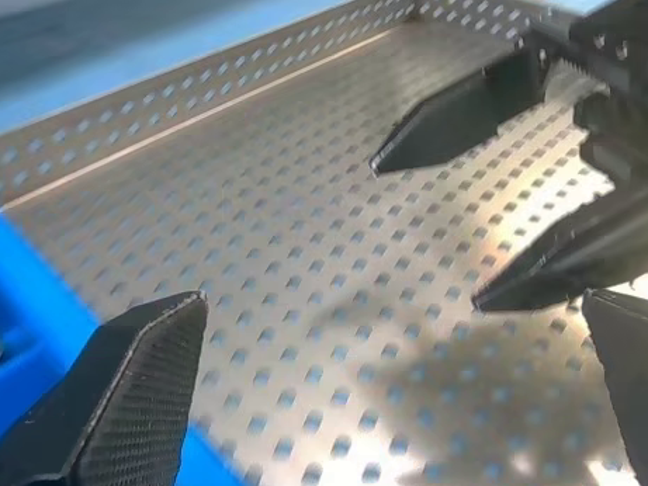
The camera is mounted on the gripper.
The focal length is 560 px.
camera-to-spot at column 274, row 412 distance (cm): 21.6
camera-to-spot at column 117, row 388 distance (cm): 6.9
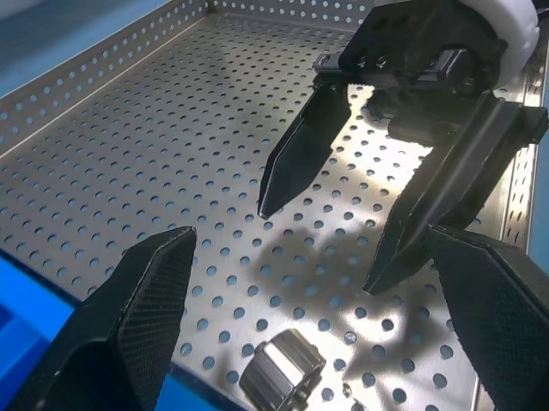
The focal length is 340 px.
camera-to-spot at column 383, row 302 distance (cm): 18.8
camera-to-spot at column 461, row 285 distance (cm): 8.5
